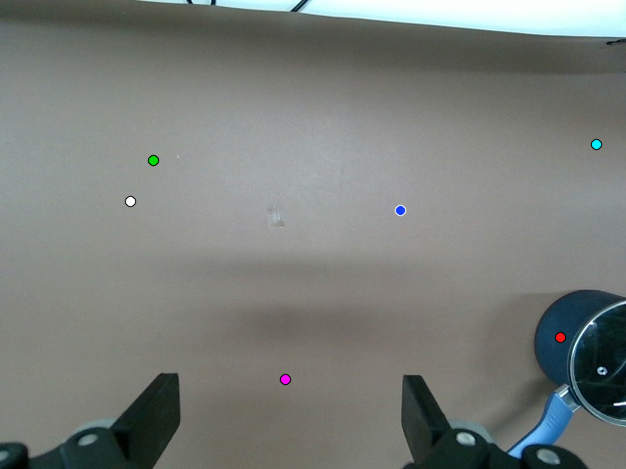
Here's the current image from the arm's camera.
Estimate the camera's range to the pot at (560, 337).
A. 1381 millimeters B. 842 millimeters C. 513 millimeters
C. 513 millimeters
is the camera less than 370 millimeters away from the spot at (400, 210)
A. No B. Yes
A. No
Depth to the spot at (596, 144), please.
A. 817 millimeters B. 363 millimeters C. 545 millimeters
C. 545 millimeters
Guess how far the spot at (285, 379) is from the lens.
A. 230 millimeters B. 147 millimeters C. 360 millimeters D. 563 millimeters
D. 563 millimeters
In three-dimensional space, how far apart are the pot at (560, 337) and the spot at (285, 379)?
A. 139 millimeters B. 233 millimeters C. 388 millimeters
C. 388 millimeters
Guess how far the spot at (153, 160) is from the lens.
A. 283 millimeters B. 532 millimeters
B. 532 millimeters
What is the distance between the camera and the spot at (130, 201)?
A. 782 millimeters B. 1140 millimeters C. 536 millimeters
C. 536 millimeters
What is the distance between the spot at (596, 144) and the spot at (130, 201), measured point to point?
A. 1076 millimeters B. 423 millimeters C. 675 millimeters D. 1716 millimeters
C. 675 millimeters
